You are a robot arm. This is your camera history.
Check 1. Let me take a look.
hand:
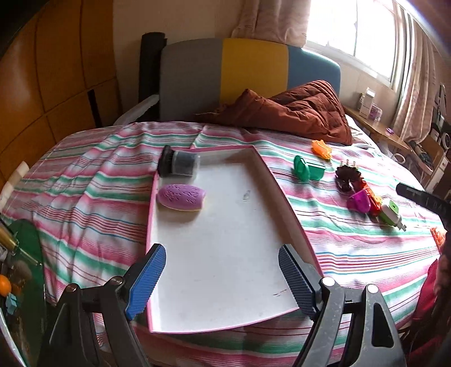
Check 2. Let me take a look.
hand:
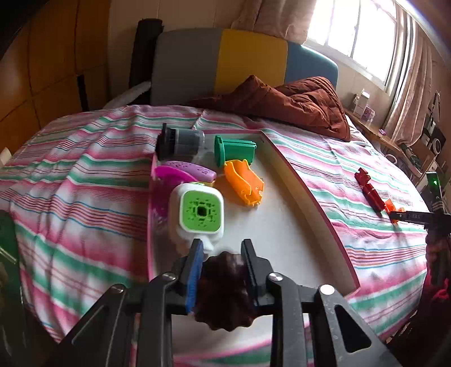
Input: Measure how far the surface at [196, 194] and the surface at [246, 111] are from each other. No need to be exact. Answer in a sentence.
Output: Measured point to point, the surface at [196, 194] and the surface at [246, 111] are 358 mm apart.
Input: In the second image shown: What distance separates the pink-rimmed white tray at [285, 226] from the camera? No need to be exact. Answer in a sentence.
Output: The camera is separated from the pink-rimmed white tray at [285, 226] by 199 mm.
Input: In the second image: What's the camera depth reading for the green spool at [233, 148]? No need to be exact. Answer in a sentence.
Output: The green spool at [233, 148] is at a depth of 245 mm.
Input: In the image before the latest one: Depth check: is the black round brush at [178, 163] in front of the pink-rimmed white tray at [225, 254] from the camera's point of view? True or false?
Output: false
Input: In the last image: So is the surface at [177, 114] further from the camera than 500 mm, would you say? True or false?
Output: false
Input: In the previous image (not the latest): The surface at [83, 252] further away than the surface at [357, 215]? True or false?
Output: false
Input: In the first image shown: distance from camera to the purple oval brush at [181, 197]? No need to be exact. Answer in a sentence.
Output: Seen from the camera, the purple oval brush at [181, 197] lies at a depth of 241 mm.
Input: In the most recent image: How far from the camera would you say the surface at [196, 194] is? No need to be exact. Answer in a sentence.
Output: Looking through the camera, the surface at [196, 194] is about 150 mm away.
